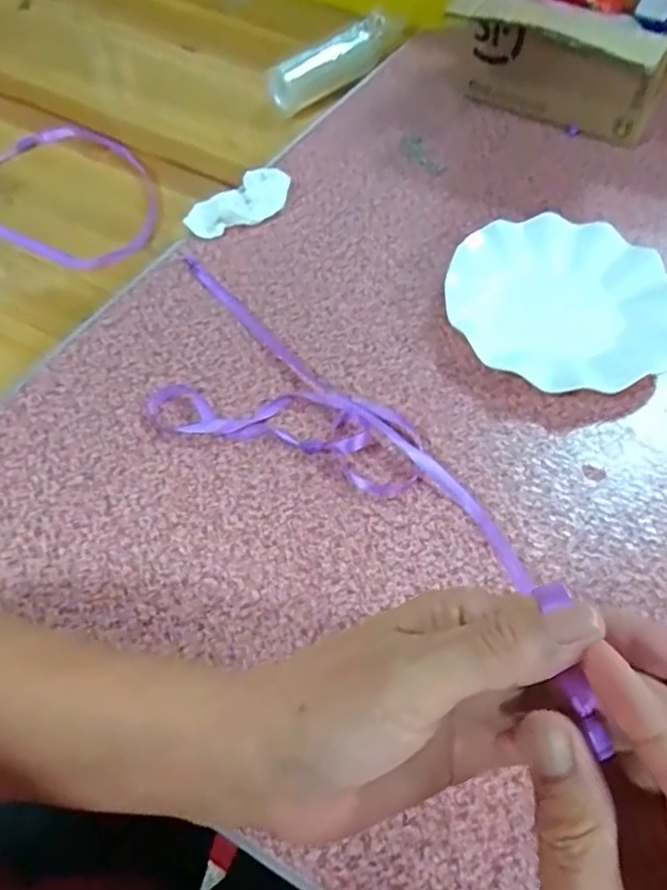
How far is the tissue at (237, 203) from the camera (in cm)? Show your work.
Endpoints: (194, 236), (289, 176)
Physical size ≈ 10.1 cm
Size in the image = √((289 − 194)² + (236 − 176)²) = 112 px
Focal length ≈ 600 px
Distance from the camera = focal length × physical size ÷ size in the image = 600 × 10.1 ÷ 112 = 54.1 cm
